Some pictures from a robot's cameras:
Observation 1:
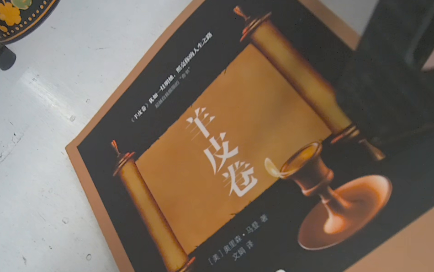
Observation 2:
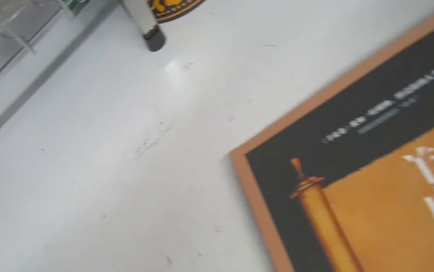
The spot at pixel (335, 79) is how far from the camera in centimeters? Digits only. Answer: 20.5
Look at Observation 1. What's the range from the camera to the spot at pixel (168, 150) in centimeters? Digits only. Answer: 17.4
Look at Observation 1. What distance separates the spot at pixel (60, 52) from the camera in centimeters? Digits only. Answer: 24.7
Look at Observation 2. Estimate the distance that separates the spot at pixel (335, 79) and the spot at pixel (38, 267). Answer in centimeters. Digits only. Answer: 23.4
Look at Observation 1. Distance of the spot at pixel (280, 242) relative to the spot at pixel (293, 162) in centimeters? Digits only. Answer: 3.5
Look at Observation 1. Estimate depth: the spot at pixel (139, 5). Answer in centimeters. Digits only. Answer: 24.6
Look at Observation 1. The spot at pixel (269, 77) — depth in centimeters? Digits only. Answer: 16.9
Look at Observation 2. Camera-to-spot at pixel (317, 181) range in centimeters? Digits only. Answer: 16.6
